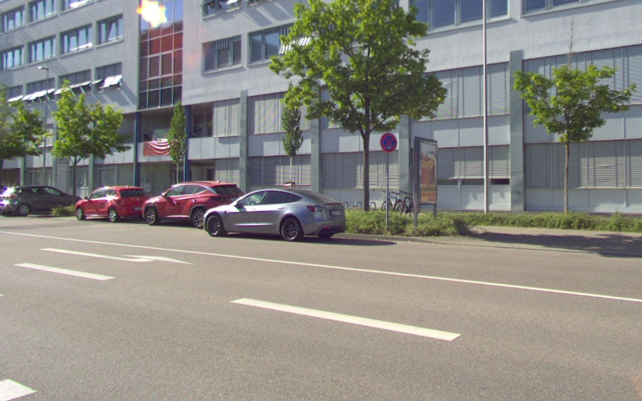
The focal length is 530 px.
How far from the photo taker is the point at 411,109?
17.5 meters

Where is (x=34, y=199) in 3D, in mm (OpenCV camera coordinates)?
(-14391, -68, 27668)

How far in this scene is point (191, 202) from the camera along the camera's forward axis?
1963 cm

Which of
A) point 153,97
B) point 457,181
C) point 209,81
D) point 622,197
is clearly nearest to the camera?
point 622,197

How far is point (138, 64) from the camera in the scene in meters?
37.9

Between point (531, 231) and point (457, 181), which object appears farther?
point (457, 181)

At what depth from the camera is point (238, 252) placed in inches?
476

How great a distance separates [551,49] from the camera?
20.9 m

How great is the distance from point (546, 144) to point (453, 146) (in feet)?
13.1

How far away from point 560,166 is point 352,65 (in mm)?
9721

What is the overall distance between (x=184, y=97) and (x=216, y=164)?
5.14 meters

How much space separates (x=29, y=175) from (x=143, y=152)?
54.8 ft

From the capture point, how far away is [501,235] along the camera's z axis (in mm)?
15516

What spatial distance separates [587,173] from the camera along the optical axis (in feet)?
67.2

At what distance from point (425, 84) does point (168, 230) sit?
418 inches

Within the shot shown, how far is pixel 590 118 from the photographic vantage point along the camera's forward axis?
56.7 ft

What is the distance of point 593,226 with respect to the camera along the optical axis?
1668cm

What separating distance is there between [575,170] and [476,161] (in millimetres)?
4118

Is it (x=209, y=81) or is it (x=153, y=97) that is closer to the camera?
(x=209, y=81)

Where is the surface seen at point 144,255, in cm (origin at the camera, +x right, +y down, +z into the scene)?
(-378, 114, 1177)

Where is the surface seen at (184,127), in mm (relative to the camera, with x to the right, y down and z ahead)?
(-7529, -3949, 29596)

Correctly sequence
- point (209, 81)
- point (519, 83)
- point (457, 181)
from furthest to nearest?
1. point (209, 81)
2. point (457, 181)
3. point (519, 83)

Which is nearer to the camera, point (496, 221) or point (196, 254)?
point (196, 254)
